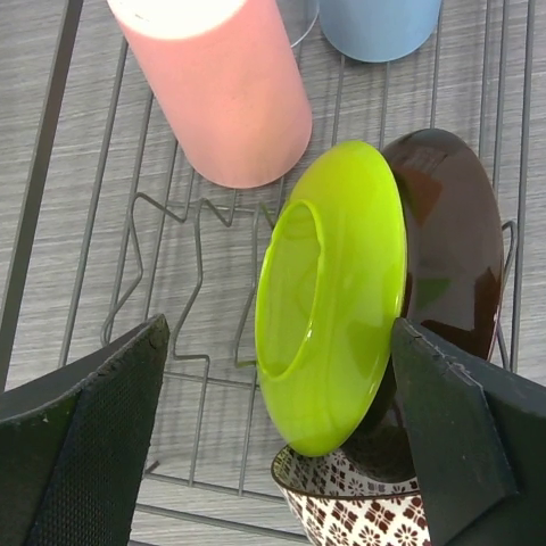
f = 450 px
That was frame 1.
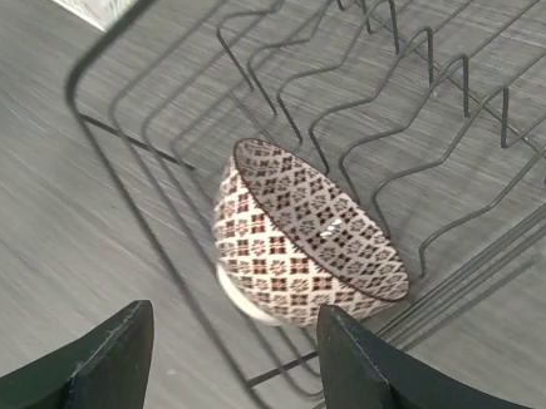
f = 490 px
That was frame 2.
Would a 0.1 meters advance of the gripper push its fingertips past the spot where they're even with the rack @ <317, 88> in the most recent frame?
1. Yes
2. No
2

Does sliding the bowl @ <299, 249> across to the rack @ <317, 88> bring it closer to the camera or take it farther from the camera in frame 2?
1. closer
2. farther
2

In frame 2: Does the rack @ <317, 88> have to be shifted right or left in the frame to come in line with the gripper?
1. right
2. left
2

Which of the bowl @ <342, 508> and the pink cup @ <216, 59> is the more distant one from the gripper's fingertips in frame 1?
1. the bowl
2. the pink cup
2

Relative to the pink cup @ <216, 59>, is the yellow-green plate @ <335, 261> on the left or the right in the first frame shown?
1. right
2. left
1

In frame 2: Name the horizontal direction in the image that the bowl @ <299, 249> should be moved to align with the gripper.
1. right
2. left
2

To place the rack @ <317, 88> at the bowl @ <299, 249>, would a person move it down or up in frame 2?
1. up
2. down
2

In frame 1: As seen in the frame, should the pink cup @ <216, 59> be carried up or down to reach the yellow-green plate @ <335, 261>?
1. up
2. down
2

